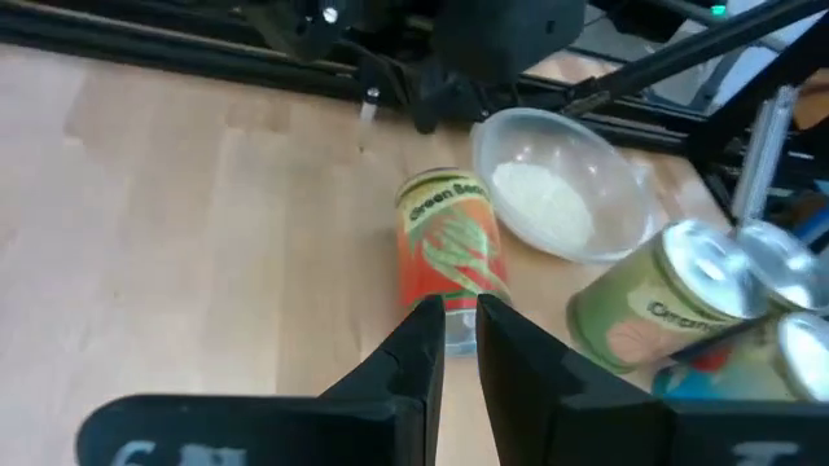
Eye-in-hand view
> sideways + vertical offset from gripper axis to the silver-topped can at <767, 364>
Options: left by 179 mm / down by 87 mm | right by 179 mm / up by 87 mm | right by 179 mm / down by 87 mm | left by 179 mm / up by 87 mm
right by 179 mm / down by 87 mm
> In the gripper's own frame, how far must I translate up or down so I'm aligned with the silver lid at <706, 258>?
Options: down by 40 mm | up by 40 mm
down by 40 mm
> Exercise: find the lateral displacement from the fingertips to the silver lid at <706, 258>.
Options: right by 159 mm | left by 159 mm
right by 159 mm
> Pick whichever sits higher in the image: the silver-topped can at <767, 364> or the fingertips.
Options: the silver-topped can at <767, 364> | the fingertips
the fingertips
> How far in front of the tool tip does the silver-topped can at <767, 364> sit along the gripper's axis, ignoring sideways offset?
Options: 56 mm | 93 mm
93 mm
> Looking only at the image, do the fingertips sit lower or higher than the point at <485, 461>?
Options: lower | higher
higher
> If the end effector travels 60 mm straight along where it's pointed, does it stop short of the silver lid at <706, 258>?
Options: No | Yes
Yes
